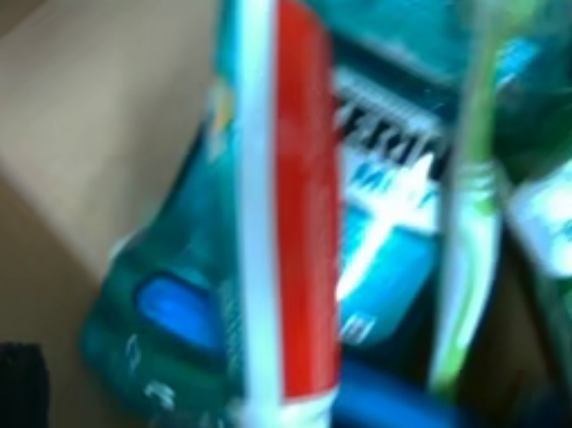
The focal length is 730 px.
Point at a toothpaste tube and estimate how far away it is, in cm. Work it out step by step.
Position in the image: (270, 146)
Edge pixels: (210, 127), (333, 119)
Size in pixels = sqrt((333 - 210)**2 + (127 - 119)**2) = 123 px
Physical size ~ 2.3 cm
Depth = focal length * physical size / size in pixels = 730 * 2.3 / 123 = 13.7 cm
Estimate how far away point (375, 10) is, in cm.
14.5
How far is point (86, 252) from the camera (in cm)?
20.3
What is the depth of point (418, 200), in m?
0.155
